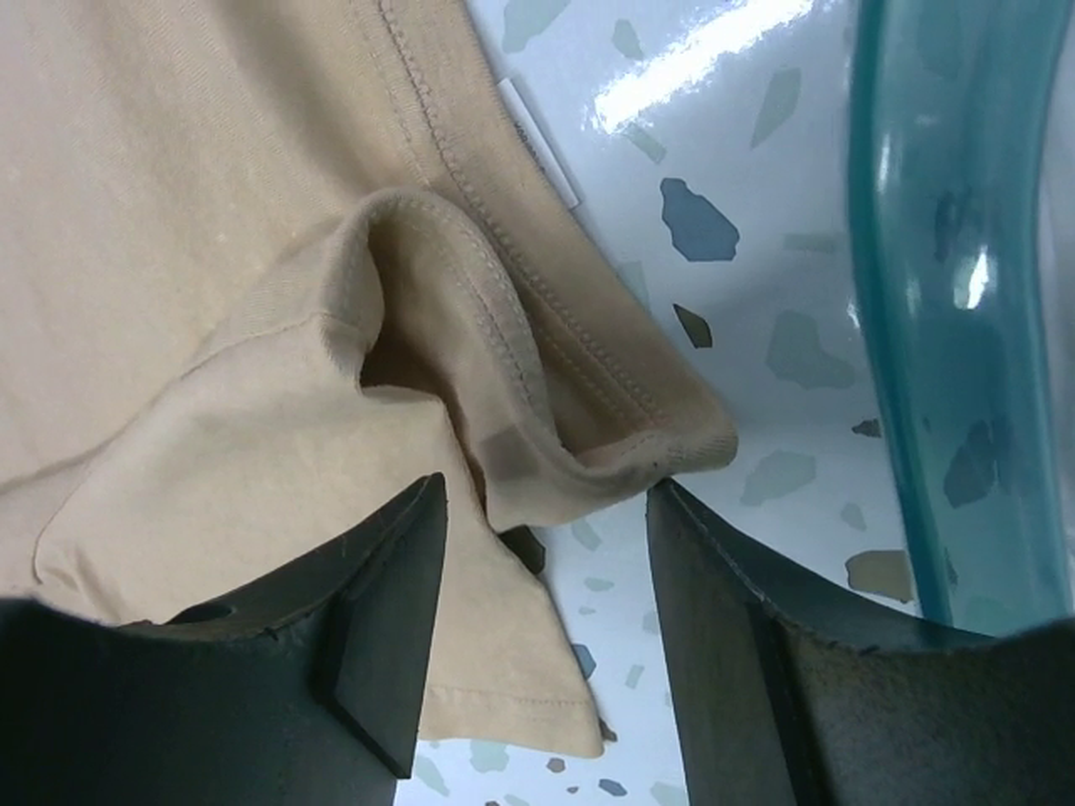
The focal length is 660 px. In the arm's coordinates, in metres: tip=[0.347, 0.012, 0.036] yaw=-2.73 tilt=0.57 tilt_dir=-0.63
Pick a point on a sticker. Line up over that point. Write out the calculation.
Sticker: pixel (528, 130)
Going straight down, the gripper lands at: (550, 483)
Error right in the picture ≈ -0.012 m
Error up in the picture ≈ 0.076 m
Picture right, in the arm's axes = (cos(yaw), sin(yaw)) = (cos(-2.73), sin(-2.73)) = (-0.916, -0.400)
Picture up, in the arm's axes = (-sin(yaw), cos(yaw)) = (0.400, -0.916)
Move = error right × picture right + error up × picture up = -0.012 × (-0.916, -0.400) + 0.076 × (0.400, -0.916) = (0.041, -0.065) m
Target = tip + move = (0.347, 0.012) + (0.041, -0.065) = (0.388, -0.053) m
Length of the move = √(0.041² + (-0.065)²) = 0.077 m
Lined up before moving (within 0.02 m)? 0.077 ≥ 0.02, so no
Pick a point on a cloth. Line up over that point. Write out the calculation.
Cloth: pixel (299, 284)
Going straight down, the gripper lands at: (550, 483)
Error right in the picture ≈ -0.059 m
Error up in the picture ≈ 0.043 m
Picture right, in the arm's axes = (cos(yaw), sin(yaw)) = (cos(-2.73), sin(-2.73)) = (-0.916, -0.400)
Picture up, in the arm's axes = (-sin(yaw), cos(yaw)) = (0.400, -0.916)
Move = error right × picture right + error up × picture up = -0.059 × (-0.916, -0.400) + 0.043 × (0.400, -0.916) = (0.071, -0.016) m
Target = tip + move = (0.347, 0.012) + (0.071, -0.016) = (0.418, -0.004) m
Length of the move = √(0.071² + (-0.016)²) = 0.073 m
Lined up before moving (within 0.02 m)? 0.073 ≥ 0.02, so no
